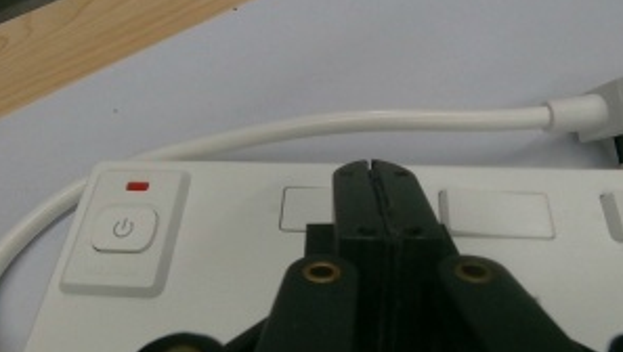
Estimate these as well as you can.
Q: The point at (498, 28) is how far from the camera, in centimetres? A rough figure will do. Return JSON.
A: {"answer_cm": 20}
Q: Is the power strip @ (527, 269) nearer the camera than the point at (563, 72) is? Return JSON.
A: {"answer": true}
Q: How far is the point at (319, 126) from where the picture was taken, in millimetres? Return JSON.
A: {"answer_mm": 148}
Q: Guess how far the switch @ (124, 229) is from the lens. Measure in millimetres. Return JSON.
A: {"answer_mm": 127}
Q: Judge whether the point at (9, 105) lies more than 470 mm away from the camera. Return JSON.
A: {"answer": false}
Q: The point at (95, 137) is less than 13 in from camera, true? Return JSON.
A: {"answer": true}
